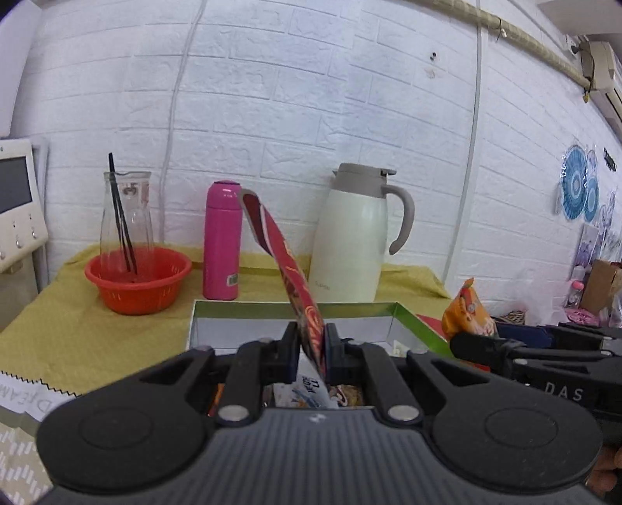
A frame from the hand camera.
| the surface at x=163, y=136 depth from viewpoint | 44.3 cm |
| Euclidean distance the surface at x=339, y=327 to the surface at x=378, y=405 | 32.8 cm |
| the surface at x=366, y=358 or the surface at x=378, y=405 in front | The surface at x=378, y=405 |
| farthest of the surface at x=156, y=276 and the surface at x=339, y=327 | The surface at x=156, y=276 |
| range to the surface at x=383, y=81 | 52.0 cm |
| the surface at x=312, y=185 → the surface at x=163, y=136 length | 30.6 cm |
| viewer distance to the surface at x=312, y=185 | 55.4 cm |
